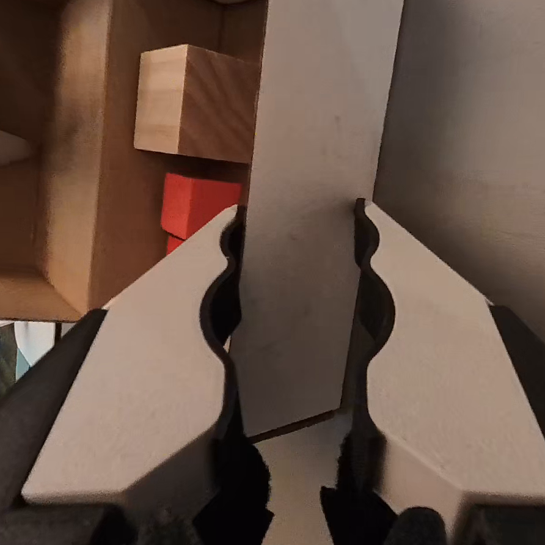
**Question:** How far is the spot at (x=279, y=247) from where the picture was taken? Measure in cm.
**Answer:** 13.5 cm.

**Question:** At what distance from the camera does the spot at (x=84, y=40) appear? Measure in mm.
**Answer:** 219 mm.

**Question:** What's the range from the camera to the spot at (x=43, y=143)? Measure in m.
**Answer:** 0.274 m.

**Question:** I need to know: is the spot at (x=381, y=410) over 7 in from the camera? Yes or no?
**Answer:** No.

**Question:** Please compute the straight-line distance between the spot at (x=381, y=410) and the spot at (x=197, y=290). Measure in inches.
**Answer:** 1.8 in.

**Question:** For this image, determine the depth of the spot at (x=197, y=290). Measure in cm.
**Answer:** 10.1 cm.

